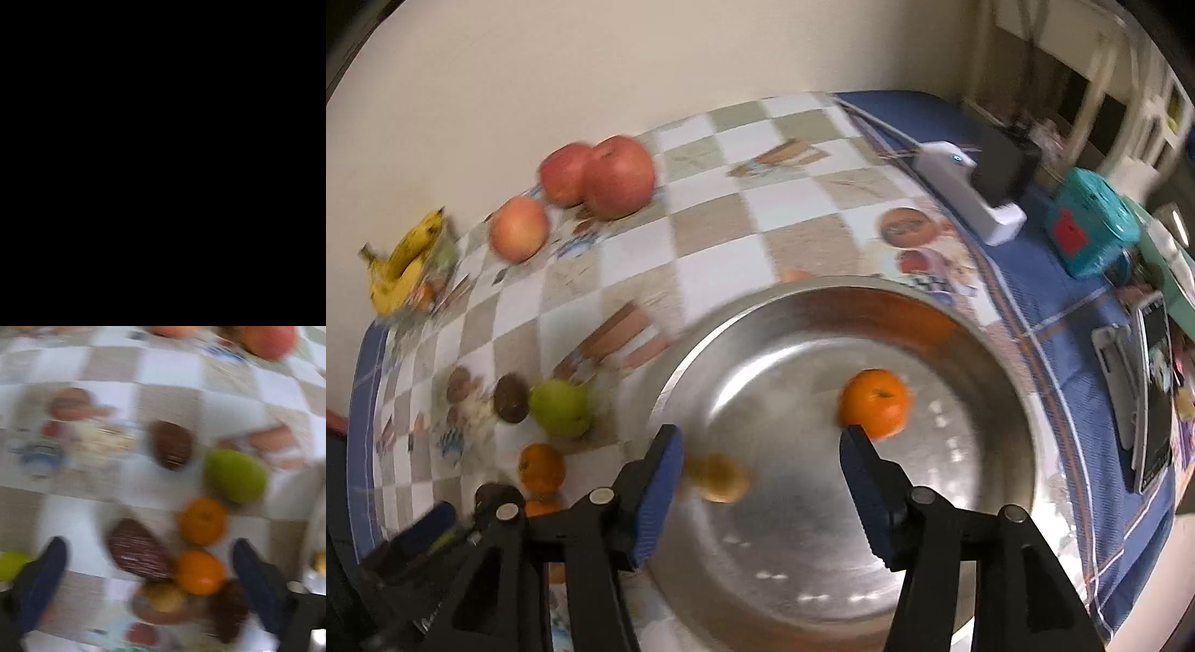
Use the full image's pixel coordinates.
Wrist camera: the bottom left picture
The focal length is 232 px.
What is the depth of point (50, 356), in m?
0.247
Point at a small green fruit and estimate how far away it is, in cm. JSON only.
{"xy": [8, 566], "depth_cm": 13.8}
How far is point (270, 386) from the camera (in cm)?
23.0
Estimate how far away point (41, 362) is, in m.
0.244
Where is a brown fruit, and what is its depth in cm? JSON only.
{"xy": [140, 549], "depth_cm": 15.1}
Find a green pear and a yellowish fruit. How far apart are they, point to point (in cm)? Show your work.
Green pear: at (234, 476), depth ≈ 16.7 cm
Yellowish fruit: at (163, 598), depth ≈ 15.1 cm
Gap across the image ≈ 10.4 cm
Depth gap = 16.7 − 15.1 = 1.6 cm
Distance = √(gap across the image² + depth gap²) = √(10.4² + 1.6²) = 10.5 cm
